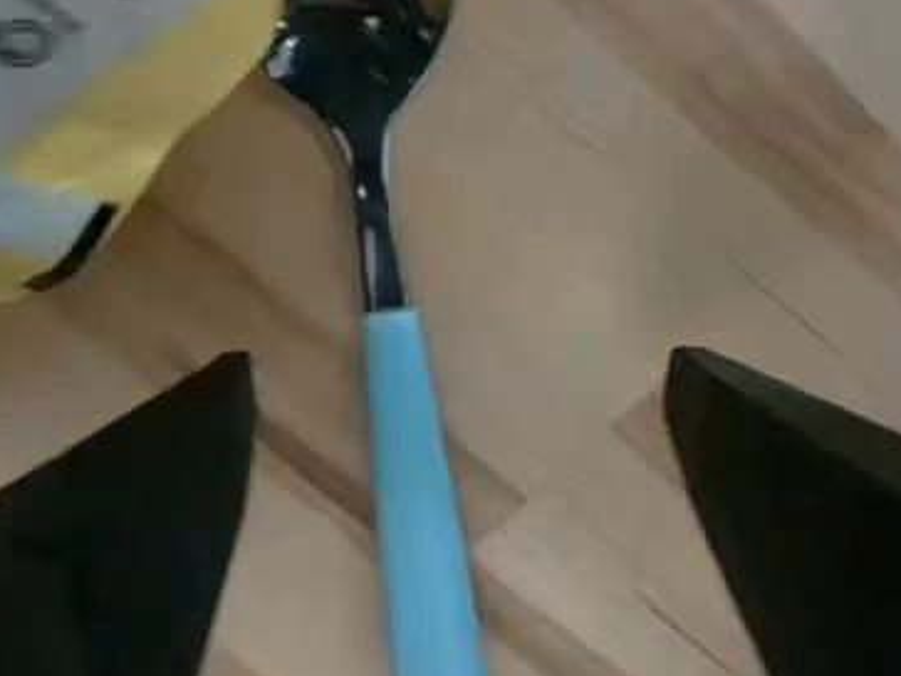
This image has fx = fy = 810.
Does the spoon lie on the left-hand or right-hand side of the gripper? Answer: Left.
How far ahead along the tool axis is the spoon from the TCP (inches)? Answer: 0.4 inches.
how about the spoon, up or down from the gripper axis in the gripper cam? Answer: Up.
